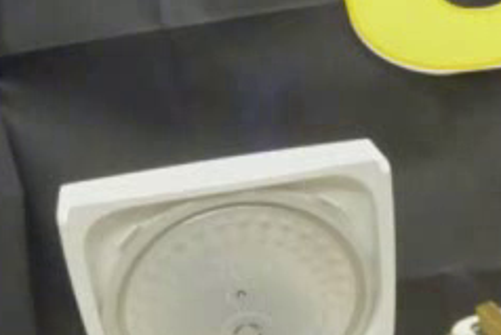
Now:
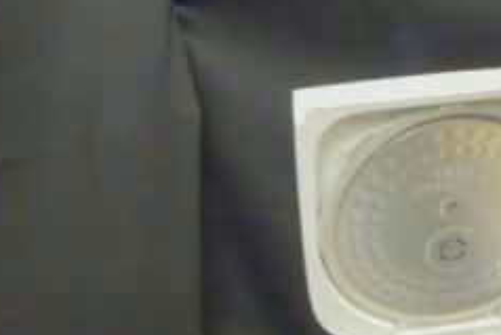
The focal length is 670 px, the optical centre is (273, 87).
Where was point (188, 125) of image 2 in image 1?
[11, 199]
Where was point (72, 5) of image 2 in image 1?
out of view
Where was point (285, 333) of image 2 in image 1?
out of view
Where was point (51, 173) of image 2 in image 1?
out of view
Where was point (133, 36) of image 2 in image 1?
out of view
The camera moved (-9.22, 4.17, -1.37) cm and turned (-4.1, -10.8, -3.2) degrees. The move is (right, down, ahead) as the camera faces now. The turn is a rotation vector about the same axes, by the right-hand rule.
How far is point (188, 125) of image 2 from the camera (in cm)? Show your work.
In image 1: (11, 199)
Lens distortion: too large to triangulate
Depth by eye ≈ 111.1 cm
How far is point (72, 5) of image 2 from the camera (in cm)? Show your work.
In image 1: out of view, so can't triangulate
Depth by eye ≈ 93.2 cm
